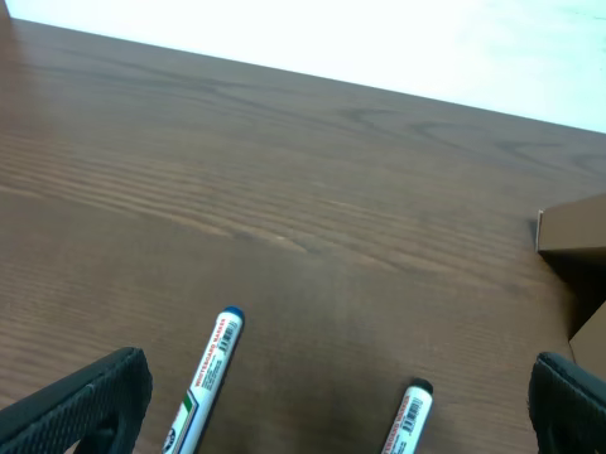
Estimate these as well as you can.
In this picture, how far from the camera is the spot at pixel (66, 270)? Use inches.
11.6 inches

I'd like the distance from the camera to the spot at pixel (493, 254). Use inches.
13.5 inches

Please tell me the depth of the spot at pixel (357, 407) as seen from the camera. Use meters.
0.236 meters

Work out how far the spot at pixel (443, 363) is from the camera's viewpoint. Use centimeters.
26.1 centimeters

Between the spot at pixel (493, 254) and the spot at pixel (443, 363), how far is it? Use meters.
0.128 meters

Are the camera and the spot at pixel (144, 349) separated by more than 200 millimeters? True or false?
true

